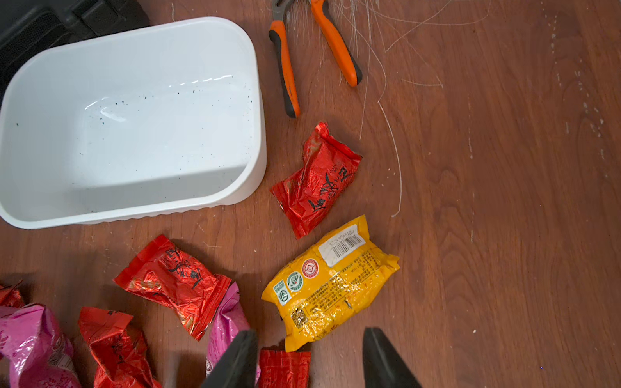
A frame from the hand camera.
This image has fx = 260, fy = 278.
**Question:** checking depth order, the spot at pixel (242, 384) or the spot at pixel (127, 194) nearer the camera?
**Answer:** For the spot at pixel (242, 384) versus the spot at pixel (127, 194), closer to the camera is the spot at pixel (242, 384).

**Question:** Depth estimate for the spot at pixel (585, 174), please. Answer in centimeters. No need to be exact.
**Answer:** The distance between the lens and the spot at pixel (585, 174) is 24 cm.

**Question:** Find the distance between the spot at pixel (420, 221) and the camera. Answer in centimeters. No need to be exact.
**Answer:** The z-distance from the camera to the spot at pixel (420, 221) is 25 cm.

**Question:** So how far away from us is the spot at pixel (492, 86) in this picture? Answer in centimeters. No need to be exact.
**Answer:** From the viewpoint of this photo, the spot at pixel (492, 86) is 27 cm away.

